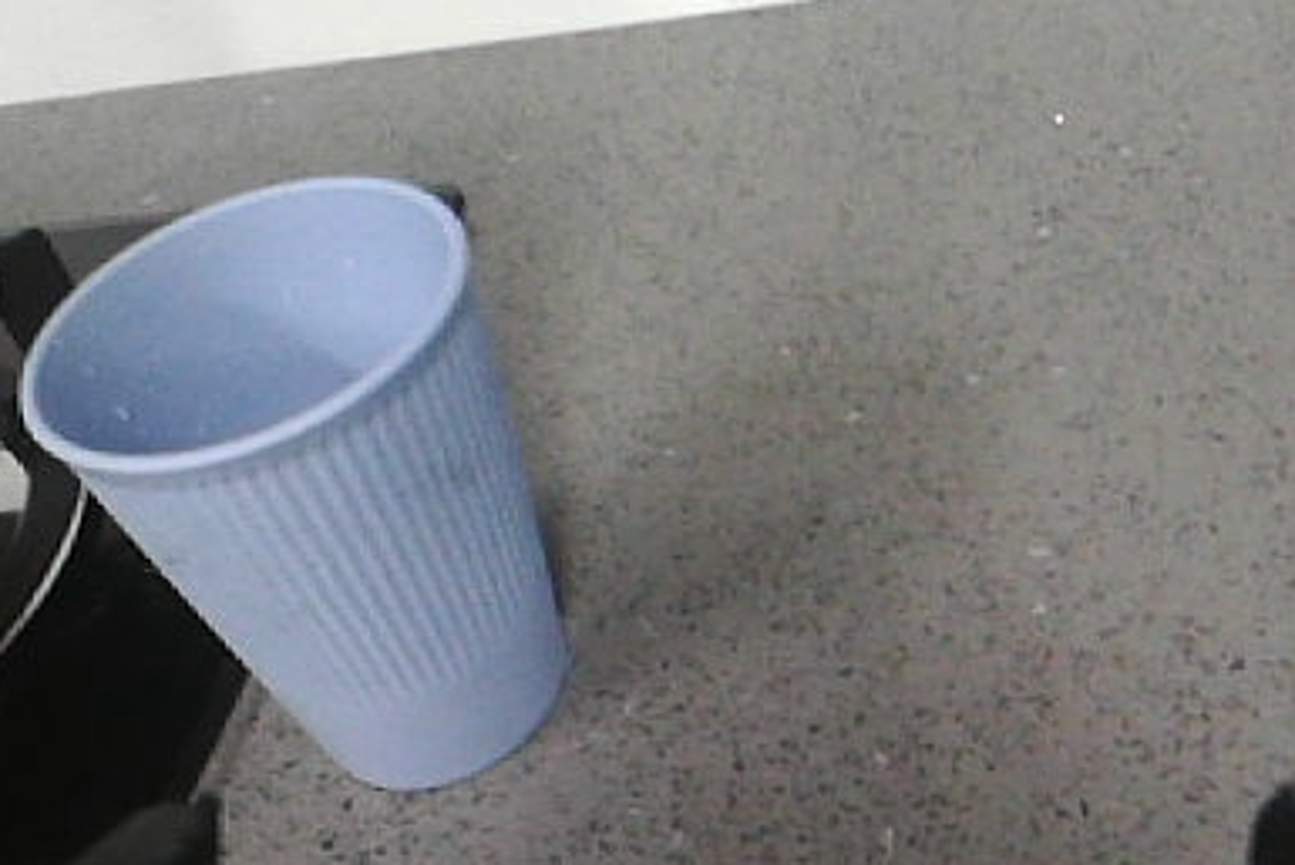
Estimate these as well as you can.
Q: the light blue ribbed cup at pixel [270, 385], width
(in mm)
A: 71 millimetres
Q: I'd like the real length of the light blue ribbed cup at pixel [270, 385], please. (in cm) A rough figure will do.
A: 12 centimetres
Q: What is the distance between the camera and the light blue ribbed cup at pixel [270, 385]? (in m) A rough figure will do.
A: 0.34 metres
